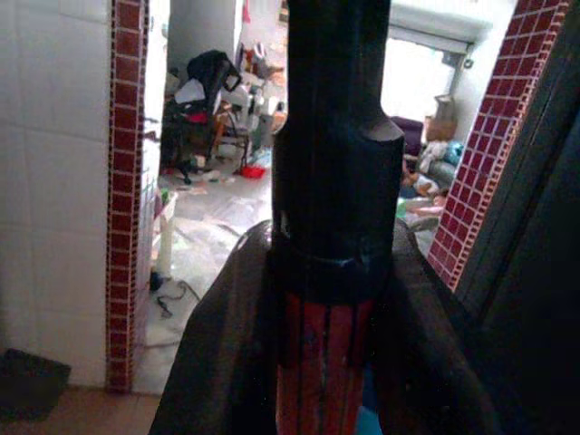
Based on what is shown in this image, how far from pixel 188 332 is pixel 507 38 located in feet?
3.833

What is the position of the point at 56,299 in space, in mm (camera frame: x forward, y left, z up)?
(944, 605, -216)

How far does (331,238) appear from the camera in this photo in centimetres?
6.4

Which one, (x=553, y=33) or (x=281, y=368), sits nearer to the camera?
(x=281, y=368)

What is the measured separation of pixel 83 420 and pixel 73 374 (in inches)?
5.65

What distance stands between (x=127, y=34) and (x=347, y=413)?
0.824 meters

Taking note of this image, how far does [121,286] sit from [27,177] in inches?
12.94

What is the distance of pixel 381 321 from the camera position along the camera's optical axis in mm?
76

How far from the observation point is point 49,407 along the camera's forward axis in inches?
37.54

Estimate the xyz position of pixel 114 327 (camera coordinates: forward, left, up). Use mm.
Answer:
(971, 469, -296)

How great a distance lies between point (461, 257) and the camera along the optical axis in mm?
1003

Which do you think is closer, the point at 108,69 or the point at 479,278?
the point at 108,69

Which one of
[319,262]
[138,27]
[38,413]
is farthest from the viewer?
[38,413]

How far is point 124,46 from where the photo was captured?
73.1 centimetres

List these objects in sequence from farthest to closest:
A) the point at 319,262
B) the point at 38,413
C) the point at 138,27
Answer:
the point at 38,413 → the point at 138,27 → the point at 319,262

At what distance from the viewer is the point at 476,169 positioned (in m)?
1.004

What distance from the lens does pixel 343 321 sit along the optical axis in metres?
0.070

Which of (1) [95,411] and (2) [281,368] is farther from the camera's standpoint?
(1) [95,411]

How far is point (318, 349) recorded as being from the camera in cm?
7.3

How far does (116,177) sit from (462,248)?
2.931 feet

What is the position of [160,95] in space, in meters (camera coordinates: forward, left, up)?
(0.909, 0.324, 0.295)

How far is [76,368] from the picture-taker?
102.8 centimetres

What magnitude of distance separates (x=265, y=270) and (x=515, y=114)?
101.7 cm
